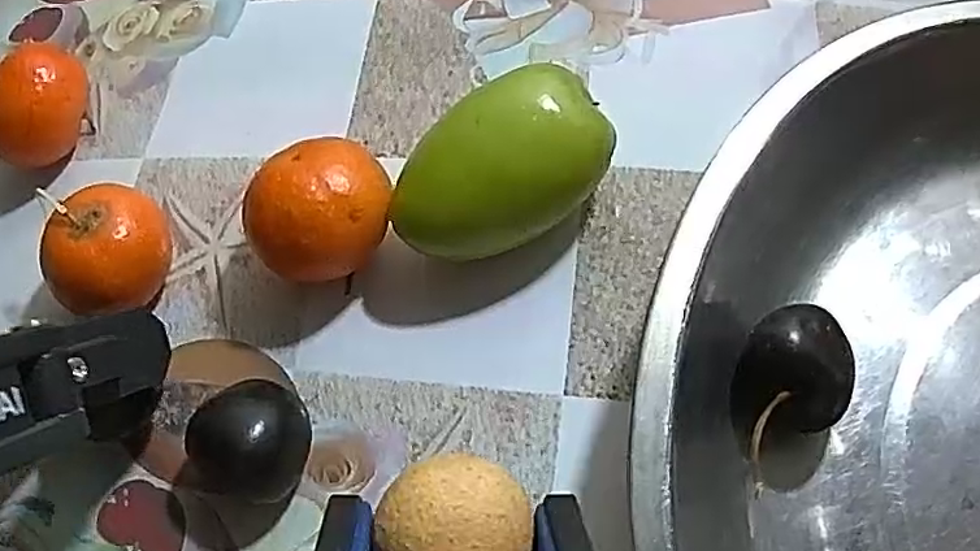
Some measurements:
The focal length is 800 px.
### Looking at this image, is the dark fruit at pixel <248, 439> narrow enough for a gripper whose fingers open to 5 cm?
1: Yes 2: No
1

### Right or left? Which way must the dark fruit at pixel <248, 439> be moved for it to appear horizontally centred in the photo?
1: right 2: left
1

